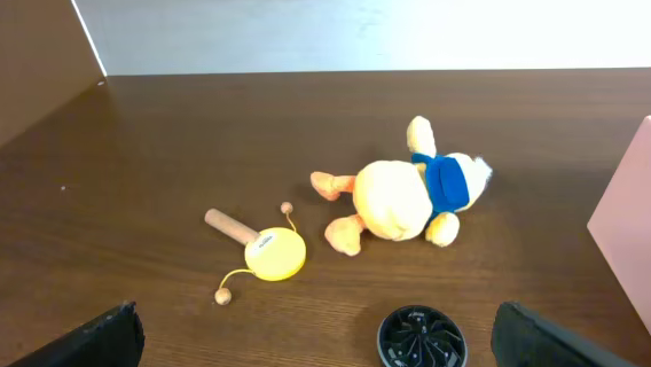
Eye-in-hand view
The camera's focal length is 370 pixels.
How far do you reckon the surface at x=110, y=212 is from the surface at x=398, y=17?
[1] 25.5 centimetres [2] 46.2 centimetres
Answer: [2]
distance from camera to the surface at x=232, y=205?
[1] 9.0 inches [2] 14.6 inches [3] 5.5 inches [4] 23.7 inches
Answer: [2]
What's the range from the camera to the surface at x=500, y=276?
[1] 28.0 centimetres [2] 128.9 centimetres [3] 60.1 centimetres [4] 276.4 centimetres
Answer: [1]
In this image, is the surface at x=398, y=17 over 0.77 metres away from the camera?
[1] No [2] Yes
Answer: [1]
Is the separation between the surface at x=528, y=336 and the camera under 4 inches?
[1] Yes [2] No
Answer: [1]
